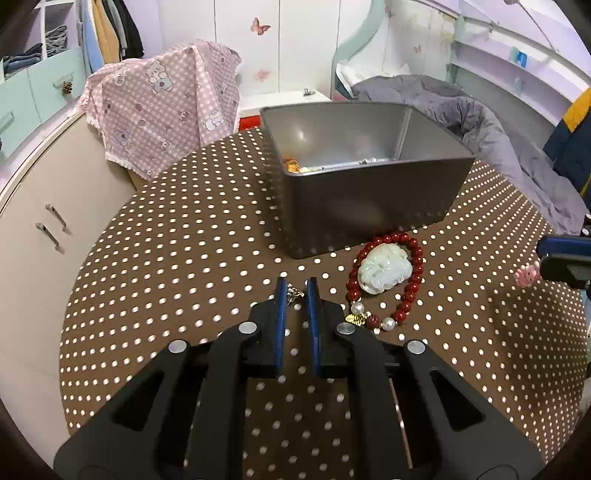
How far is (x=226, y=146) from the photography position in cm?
24.7

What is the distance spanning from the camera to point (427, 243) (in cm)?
15.7

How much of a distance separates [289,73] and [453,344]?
63.72 inches

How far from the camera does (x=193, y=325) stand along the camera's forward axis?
118 mm

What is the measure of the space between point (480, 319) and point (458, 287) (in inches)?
1.22

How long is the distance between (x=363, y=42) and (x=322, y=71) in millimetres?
387

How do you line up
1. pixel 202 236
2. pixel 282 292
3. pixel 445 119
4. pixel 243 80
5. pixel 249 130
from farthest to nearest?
pixel 243 80, pixel 445 119, pixel 249 130, pixel 202 236, pixel 282 292

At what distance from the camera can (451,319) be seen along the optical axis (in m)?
0.116

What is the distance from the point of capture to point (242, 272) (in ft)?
0.473

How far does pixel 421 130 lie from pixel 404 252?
11.6cm

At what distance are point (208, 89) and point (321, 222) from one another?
29.31 inches

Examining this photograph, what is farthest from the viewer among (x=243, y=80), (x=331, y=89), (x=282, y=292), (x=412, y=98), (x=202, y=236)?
(x=331, y=89)

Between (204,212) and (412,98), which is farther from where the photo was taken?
(412,98)

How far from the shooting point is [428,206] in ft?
0.482

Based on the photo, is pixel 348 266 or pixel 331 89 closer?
pixel 348 266

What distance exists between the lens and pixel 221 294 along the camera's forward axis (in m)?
0.133

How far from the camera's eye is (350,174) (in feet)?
0.346

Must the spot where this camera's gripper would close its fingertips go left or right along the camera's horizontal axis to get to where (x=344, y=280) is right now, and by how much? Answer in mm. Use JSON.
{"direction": "right", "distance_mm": 30}

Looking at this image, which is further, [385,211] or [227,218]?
[227,218]

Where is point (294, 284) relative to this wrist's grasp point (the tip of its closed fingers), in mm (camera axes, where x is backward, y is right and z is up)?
(-8, -1, 0)

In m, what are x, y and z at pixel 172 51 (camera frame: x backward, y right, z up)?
(-0.510, -0.421, 0.600)

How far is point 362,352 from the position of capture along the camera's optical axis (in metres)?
0.065

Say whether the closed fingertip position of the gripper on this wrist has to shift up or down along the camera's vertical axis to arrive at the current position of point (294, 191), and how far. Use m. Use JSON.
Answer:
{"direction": "up", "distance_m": 0.052}

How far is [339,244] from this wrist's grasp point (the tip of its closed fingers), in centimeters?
4.2

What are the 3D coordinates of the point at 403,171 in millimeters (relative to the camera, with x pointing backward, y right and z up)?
(-113, 58, 31)

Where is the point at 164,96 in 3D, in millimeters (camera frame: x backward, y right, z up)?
(-604, -466, 463)

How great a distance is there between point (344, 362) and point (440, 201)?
0.459 ft
